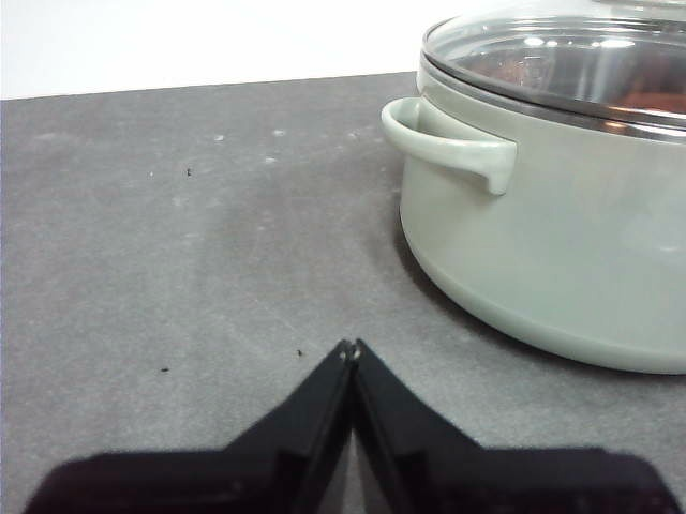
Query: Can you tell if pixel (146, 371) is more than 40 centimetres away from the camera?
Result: nope
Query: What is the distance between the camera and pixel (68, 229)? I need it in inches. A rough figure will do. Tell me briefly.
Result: In camera coordinates, pixel (68, 229) has a depth of 15 inches.
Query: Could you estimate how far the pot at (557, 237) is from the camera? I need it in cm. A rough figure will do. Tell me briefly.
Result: The distance from the camera to the pot at (557, 237) is 21 centimetres.
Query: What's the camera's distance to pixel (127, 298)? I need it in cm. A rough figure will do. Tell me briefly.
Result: Pixel (127, 298) sits 31 centimetres from the camera.
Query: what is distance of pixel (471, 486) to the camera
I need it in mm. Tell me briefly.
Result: Pixel (471, 486) appears at a camera distance of 52 millimetres.
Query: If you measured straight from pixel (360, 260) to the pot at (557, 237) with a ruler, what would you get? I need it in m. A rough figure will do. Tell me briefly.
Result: The segment joining pixel (360, 260) and the pot at (557, 237) has a length of 0.16 metres.
